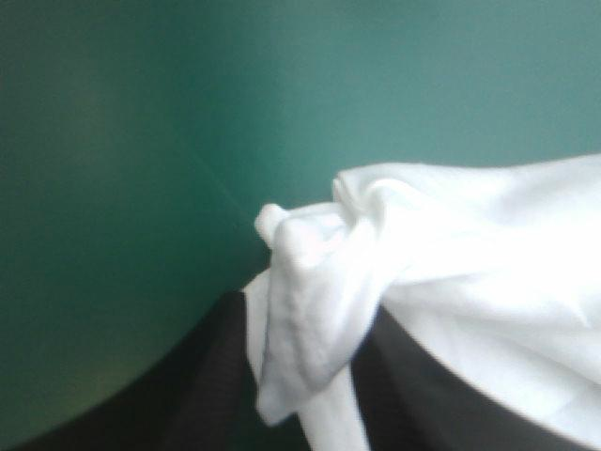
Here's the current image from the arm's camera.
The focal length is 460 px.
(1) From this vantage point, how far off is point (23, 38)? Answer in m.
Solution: 0.198 m
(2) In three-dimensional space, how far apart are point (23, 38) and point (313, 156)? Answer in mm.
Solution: 134 mm
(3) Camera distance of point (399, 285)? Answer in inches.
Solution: 5.6 in
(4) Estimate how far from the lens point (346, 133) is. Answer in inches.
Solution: 7.1 in
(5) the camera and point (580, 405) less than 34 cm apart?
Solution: yes
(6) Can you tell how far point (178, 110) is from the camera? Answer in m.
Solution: 0.189 m
